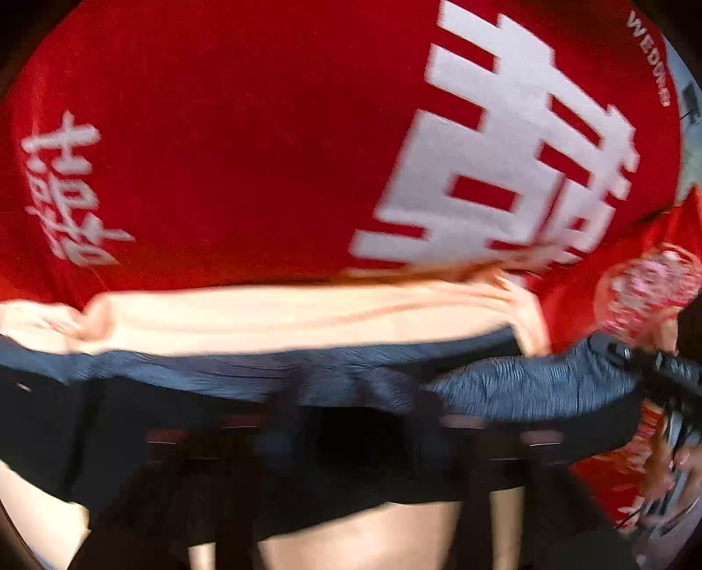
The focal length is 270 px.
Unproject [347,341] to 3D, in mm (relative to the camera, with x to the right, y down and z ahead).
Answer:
(-3, 35, 218)

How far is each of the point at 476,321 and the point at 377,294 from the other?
0.106m

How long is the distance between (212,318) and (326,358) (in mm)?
98

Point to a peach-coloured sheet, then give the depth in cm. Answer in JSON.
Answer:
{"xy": [307, 316], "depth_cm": 21.4}

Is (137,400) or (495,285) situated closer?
(137,400)

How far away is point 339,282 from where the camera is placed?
0.721ft

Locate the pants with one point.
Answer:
[307,439]

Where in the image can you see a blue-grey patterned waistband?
[527,386]

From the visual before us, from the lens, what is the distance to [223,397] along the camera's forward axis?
18.4cm

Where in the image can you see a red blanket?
(220, 154)

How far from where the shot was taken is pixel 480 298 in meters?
0.252

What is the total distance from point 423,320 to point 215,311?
17.8 centimetres

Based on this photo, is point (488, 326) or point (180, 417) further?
point (488, 326)

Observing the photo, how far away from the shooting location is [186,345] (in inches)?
7.53

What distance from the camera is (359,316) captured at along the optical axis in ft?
0.732

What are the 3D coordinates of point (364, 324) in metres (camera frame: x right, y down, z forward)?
(0.011, 0.022, 0.223)

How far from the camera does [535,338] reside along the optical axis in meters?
0.257

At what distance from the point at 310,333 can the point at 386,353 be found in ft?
0.212

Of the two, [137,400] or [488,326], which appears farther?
[488,326]

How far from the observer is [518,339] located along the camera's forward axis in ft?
0.826

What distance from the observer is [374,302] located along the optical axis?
0.228m
